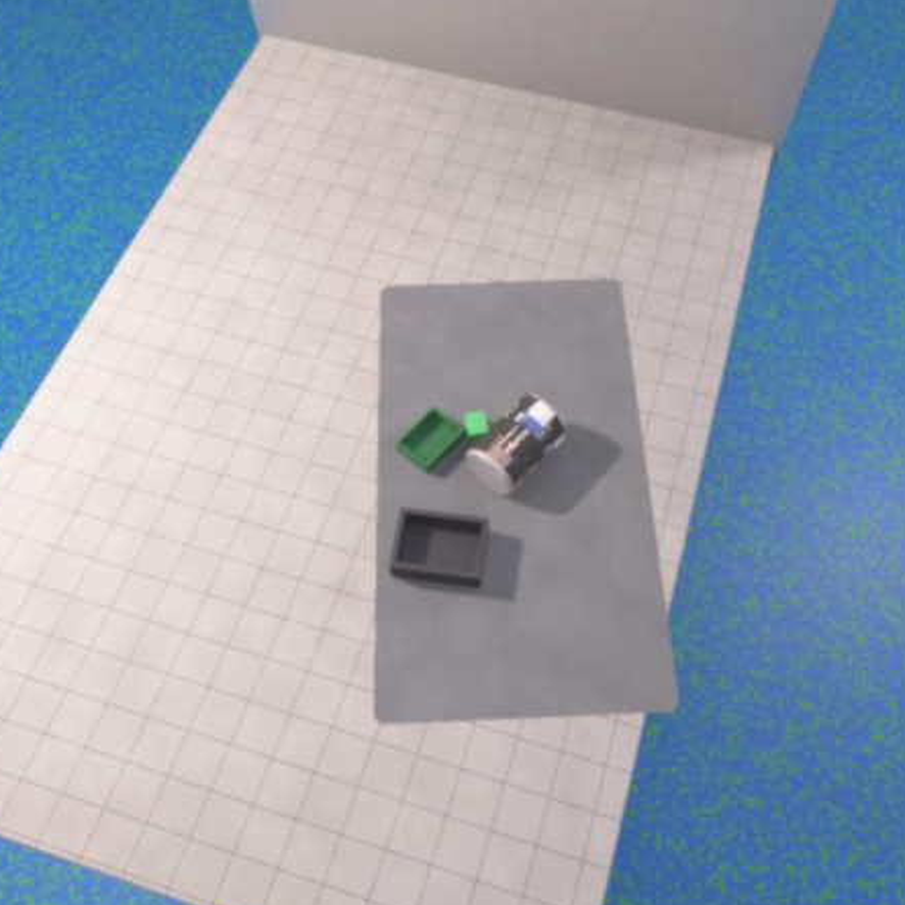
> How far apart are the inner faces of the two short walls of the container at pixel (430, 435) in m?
0.063
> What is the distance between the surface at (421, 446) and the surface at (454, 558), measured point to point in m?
0.160
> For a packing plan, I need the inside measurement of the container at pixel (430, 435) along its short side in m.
0.046
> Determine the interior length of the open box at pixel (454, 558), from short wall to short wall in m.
0.093
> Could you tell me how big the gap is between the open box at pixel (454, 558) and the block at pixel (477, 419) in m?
0.115
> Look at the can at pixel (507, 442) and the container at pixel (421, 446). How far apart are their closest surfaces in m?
0.034
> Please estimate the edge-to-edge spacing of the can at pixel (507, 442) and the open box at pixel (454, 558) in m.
0.043
